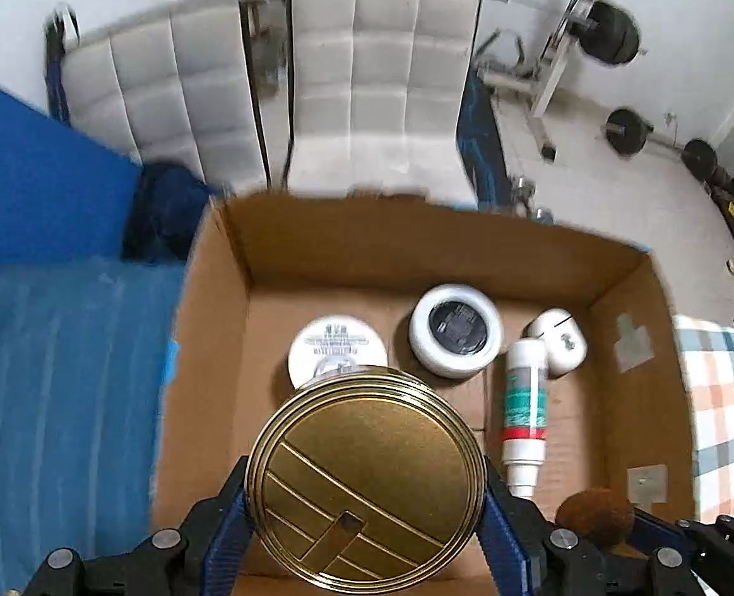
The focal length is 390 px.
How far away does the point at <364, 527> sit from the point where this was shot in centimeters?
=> 9.0 cm
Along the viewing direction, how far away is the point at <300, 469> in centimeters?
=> 9.3 cm
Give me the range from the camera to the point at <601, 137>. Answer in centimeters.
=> 180.6 cm
